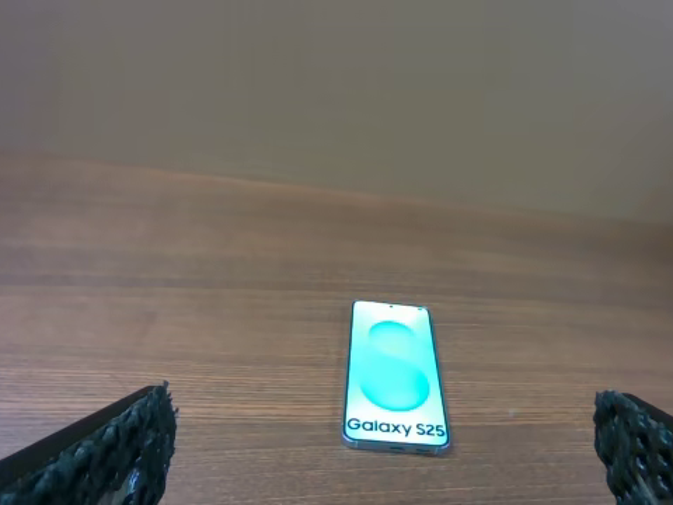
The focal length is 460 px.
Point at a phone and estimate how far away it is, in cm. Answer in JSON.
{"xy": [396, 411], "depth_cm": 30.8}
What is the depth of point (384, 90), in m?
0.553
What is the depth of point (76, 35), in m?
0.476
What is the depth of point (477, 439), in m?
0.304
